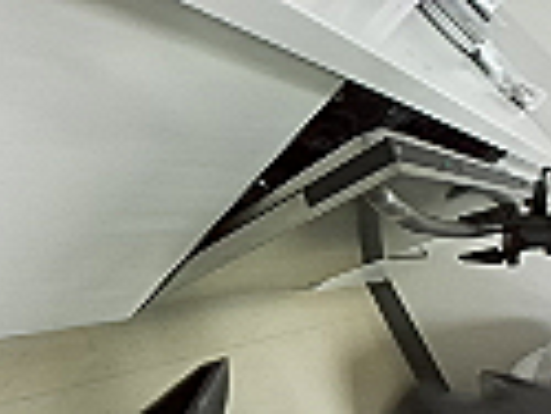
- Depth check: which is nearer the camera, point x=125, y=385 or point x=306, y=90?
[A] point x=306, y=90
[B] point x=125, y=385
- A
- Can you estimate how far point x=306, y=46 is from point x=244, y=147?
[A] 0.178 metres
[B] 0.513 metres
[C] 0.302 metres
[D] 0.872 metres
- A
- Say the depth of point x=138, y=380.
[A] 1.376 metres
[B] 0.957 metres
[C] 0.666 metres
- B
- If I drew a straight line from point x=125, y=385 to point x=138, y=380, how long would it be?
[A] 0.135 metres
[B] 0.065 metres
[C] 0.281 metres
[D] 0.031 metres
- D
- How far would I have to move to get from point x=531, y=55 to point x=531, y=358 in a straight line?
[A] 0.638 metres
[B] 0.962 metres
[C] 1.451 metres
- B
- How far away from the viewer does point x=244, y=147 sit?
[A] 0.515 metres
[B] 0.301 metres
- A
- whether point x=531, y=358 is farther from the viewer than point x=306, y=46
[A] No
[B] Yes
- B
